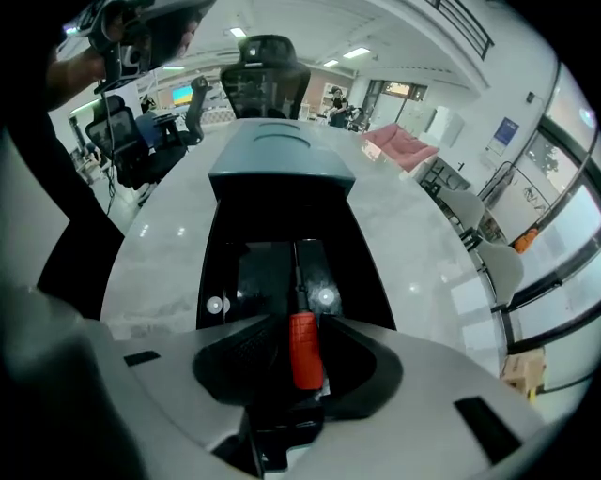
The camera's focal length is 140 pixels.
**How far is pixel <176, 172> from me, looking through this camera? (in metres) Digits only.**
0.218

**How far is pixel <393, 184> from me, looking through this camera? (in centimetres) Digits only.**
31.2

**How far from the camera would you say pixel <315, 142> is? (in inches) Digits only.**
7.3

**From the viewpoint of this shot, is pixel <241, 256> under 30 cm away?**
Yes.

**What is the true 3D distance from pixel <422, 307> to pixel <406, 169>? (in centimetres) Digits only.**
117.1

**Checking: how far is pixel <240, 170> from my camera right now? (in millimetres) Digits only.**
117

